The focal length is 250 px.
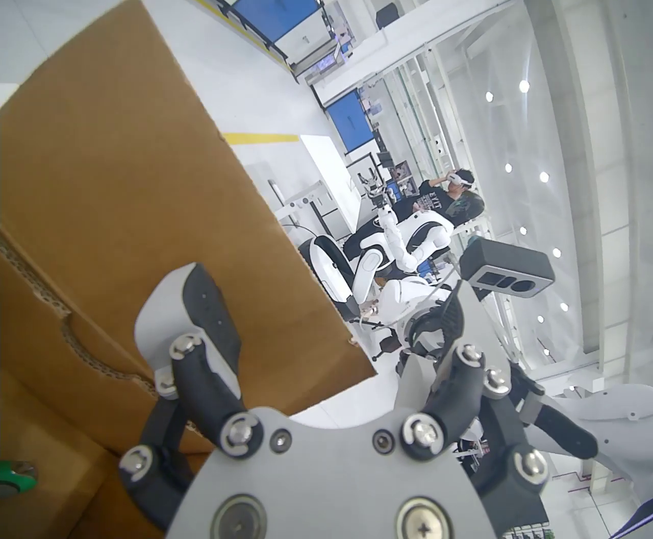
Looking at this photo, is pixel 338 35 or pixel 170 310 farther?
pixel 338 35

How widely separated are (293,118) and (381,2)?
3.518m

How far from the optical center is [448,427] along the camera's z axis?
2.39 inches

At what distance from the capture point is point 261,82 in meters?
3.026

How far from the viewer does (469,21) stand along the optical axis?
415.2 cm

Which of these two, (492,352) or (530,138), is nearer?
(492,352)

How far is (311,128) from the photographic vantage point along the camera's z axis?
4417 mm

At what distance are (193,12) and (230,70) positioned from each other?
546mm

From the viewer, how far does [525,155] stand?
206.66 inches

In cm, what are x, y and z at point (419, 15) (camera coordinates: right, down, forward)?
(160.7, -480.1, 424.6)

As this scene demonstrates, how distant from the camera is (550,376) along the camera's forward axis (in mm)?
5731

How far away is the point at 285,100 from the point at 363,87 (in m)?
2.848

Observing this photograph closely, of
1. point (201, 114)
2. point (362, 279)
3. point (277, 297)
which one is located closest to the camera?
point (201, 114)

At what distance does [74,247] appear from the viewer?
0.354 ft

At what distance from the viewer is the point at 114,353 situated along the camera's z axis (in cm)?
13.4

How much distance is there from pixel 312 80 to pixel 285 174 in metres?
4.136

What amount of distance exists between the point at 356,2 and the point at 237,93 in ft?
14.523

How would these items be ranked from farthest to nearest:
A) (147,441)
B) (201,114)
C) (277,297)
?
(277,297), (201,114), (147,441)

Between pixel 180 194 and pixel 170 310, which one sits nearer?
pixel 170 310

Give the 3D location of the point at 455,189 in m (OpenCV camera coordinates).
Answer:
(1.018, -0.674, 2.016)

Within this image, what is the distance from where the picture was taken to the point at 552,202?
5.021 meters

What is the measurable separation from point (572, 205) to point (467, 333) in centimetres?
677.4

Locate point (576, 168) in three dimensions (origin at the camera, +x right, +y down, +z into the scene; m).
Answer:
(4.660, -1.946, 4.333)
